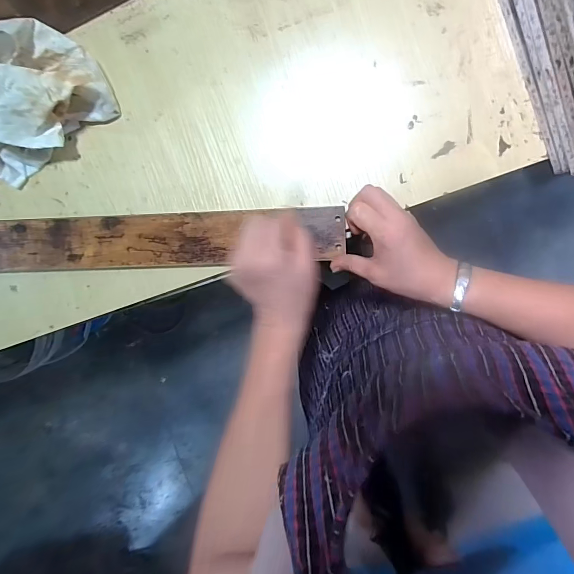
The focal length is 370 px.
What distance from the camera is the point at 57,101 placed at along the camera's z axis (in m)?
0.371

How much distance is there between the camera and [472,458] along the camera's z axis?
0.720 feet

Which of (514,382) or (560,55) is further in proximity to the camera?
(560,55)

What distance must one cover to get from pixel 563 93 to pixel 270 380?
0.394 meters

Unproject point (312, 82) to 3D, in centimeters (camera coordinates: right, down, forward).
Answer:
(3.0, -23.5, 38.5)

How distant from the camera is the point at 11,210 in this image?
18.66 inches

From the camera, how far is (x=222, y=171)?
0.422 m

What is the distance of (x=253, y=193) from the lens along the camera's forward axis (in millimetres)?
422

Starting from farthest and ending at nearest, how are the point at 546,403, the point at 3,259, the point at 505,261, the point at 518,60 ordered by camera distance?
the point at 505,261 → the point at 3,259 → the point at 518,60 → the point at 546,403

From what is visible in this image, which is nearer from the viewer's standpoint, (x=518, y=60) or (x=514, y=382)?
(x=514, y=382)

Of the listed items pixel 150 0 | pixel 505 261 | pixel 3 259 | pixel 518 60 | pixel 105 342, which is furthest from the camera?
pixel 105 342

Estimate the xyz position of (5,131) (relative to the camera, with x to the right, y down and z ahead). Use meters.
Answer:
(-0.284, -0.162, 0.379)

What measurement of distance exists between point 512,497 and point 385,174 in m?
0.306

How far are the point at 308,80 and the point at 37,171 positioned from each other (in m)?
0.343

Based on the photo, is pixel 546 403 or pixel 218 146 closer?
pixel 546 403

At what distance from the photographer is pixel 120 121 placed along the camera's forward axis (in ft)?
1.385

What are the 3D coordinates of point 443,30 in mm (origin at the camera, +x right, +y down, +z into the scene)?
(171, -279, 347)

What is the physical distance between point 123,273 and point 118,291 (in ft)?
0.075

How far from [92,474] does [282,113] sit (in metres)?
1.726

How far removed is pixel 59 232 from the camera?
44.7 cm

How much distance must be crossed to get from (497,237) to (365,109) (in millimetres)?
1012

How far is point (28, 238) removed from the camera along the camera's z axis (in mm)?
456

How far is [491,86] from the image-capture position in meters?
0.355
